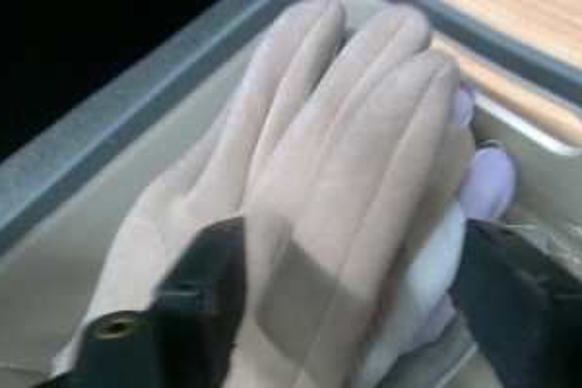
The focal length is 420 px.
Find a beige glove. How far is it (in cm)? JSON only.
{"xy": [317, 160], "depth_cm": 11.8}
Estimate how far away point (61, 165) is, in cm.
18.2
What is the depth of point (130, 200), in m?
0.203
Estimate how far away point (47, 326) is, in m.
0.211
